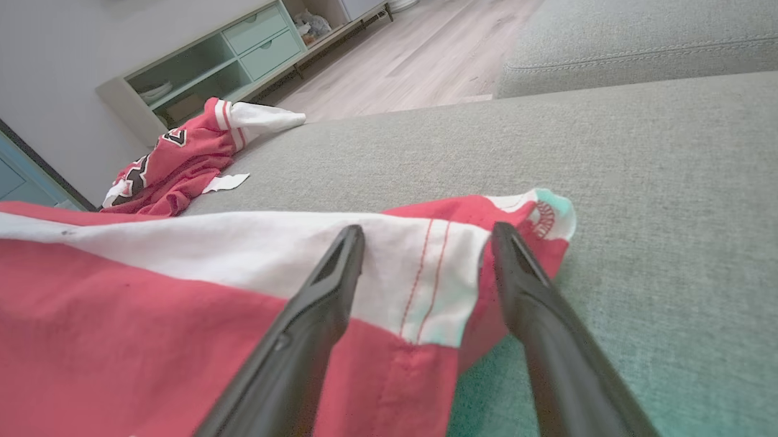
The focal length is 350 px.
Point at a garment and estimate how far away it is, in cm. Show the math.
Pixel: (167, 177)
Endpoints: (178, 128), (214, 178)
Size in the image = √((214 - 178)² + (178 - 128)²) = 62 px
Real size ≈ 6.9 cm
Distance from the camera = focal length · real size / size in the image = 350 · 6.9 / 62 = 39.0 cm
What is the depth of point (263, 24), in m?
2.02
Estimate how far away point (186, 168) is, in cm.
38.8
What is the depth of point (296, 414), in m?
0.06
